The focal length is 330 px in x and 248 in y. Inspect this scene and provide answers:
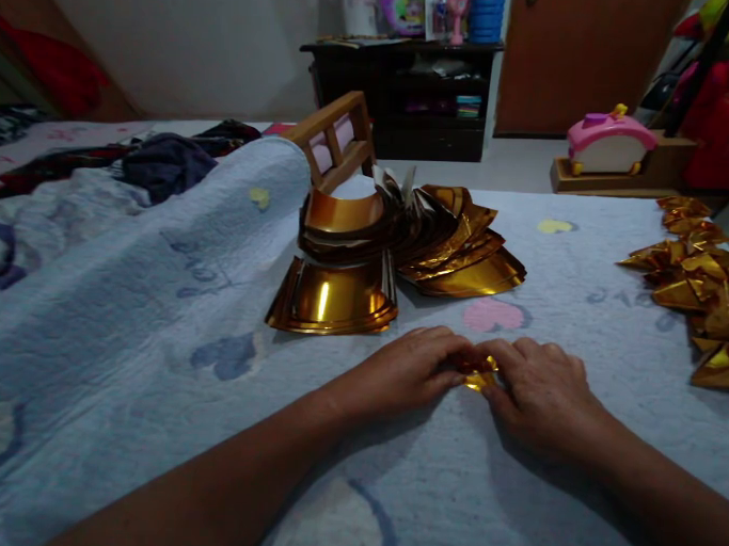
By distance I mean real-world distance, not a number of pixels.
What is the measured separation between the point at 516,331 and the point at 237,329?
0.306 metres

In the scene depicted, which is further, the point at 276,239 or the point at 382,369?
the point at 276,239

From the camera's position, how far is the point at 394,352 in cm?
28.0

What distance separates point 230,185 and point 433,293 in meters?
0.375

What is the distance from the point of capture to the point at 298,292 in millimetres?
383

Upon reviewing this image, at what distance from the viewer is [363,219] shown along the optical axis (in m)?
0.423

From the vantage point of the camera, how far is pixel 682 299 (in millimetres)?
307

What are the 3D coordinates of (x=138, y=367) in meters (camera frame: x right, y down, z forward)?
(-0.237, 0.134, 0.424)

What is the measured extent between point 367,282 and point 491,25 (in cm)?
169.2

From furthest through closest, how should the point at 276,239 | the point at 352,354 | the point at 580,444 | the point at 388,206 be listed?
the point at 276,239 → the point at 388,206 → the point at 352,354 → the point at 580,444

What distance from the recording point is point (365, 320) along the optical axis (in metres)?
0.341

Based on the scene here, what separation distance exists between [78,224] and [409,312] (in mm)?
422

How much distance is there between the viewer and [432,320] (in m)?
0.371

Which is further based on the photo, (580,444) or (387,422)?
(387,422)

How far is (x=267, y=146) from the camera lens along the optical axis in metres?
0.621

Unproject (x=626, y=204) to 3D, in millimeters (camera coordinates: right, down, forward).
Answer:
(441, -155, 479)

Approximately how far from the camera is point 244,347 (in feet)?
1.268

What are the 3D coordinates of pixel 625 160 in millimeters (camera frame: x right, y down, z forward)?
(798, -461, 858)

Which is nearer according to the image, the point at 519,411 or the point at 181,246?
the point at 519,411

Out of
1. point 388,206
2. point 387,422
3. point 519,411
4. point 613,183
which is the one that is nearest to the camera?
point 519,411

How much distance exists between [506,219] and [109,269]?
0.505 m

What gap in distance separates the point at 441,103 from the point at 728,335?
183.4 centimetres

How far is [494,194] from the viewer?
0.575 metres
